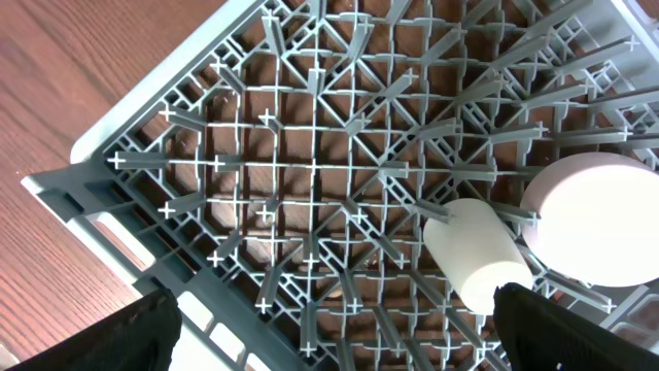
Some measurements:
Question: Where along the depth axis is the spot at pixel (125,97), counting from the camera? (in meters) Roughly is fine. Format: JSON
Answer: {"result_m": 0.25}

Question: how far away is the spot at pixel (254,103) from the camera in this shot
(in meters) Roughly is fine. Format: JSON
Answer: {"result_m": 0.28}

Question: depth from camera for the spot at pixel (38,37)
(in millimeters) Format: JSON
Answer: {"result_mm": 263}

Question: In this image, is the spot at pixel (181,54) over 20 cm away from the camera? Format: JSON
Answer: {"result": true}

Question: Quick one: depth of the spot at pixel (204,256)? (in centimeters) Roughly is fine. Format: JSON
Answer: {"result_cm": 29}

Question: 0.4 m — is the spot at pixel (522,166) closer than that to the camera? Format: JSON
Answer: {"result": true}

